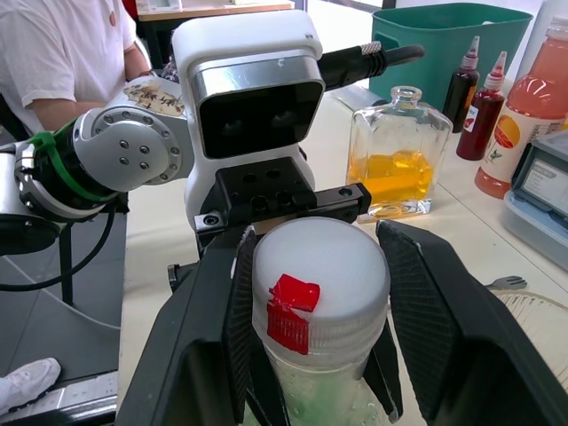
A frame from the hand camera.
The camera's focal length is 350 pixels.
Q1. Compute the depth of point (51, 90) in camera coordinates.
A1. ~772 mm

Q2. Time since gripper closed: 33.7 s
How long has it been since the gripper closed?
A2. 33.7 s

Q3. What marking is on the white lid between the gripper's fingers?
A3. A red patch, like tape

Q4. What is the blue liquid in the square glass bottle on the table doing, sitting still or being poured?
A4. The liquid in the square glass bottle is orange-yellow, not blue, and it is sitting still.

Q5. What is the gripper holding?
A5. A clear container with a white lid

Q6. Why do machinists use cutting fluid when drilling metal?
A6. It cools and lubricates the drill bit, so it cuts more smoothly and lasts longer.

